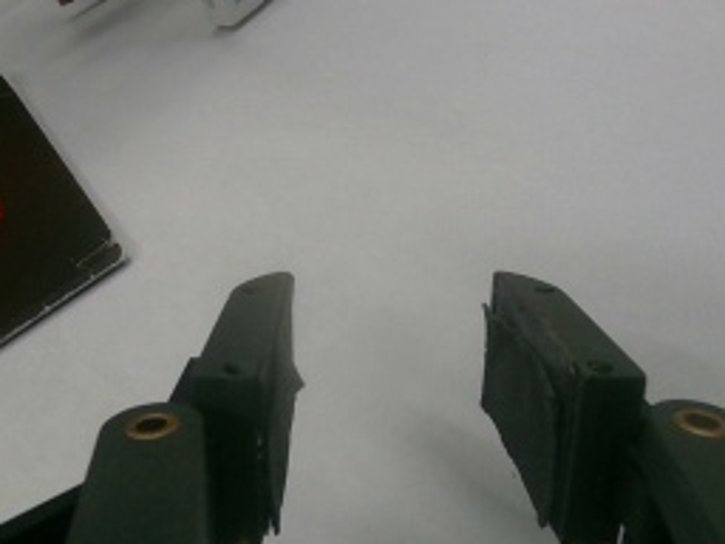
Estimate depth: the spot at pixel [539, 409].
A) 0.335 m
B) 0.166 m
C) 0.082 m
C

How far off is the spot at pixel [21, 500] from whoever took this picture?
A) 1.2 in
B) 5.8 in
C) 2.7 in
B

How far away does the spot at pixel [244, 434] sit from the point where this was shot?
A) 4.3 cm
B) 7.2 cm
B

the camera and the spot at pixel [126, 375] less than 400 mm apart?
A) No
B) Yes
B

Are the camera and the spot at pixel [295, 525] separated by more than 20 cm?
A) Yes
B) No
B

